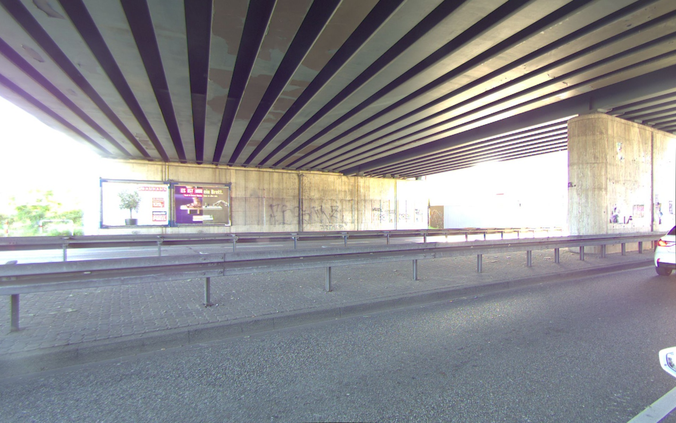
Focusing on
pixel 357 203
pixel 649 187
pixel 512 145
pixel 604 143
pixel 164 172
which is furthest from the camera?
pixel 357 203

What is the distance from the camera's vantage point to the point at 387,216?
31997 millimetres

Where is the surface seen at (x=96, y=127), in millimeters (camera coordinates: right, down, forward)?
(-12022, -4111, 17069)

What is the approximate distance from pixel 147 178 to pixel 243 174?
20.5 feet

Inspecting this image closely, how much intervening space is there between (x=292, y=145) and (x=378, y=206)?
45.2ft

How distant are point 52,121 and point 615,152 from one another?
21913 mm

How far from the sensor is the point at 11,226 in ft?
74.0

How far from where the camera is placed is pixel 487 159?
25.2 metres

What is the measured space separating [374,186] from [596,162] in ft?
66.1

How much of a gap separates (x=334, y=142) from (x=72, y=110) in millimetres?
11186

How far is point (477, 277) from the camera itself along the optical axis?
7.12 metres

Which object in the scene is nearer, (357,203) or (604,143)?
(604,143)

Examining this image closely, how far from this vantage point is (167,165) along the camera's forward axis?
22769mm

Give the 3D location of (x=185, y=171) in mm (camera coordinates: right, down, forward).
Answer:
(-10458, -2769, 23343)

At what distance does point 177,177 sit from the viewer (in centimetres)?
2315

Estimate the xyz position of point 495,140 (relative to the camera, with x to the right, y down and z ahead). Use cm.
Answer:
(861, -395, 1931)

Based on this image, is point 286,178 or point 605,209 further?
point 286,178

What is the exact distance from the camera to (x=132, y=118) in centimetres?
1390

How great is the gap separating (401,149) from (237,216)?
12.7 m

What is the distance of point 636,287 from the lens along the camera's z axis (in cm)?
711

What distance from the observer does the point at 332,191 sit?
1148 inches

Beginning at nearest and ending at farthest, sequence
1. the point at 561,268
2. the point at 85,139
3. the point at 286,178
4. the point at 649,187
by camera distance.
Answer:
the point at 561,268
the point at 649,187
the point at 85,139
the point at 286,178

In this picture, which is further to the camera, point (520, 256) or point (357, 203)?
point (357, 203)
